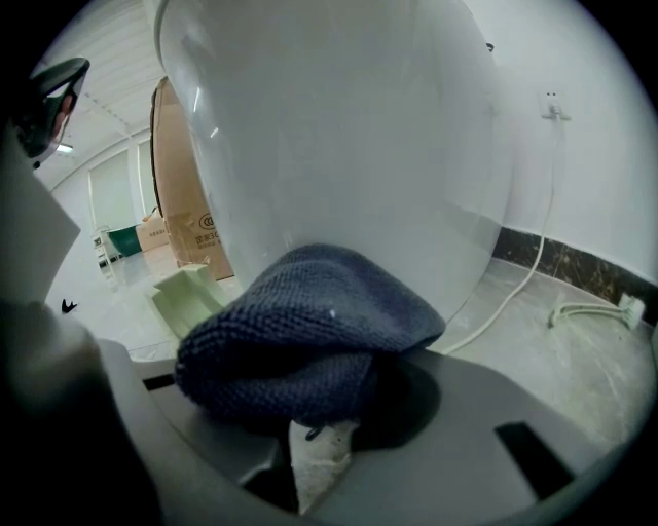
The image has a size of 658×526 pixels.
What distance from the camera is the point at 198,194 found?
0.313 metres

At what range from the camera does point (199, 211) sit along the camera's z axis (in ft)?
1.073

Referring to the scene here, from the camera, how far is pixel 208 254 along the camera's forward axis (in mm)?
369
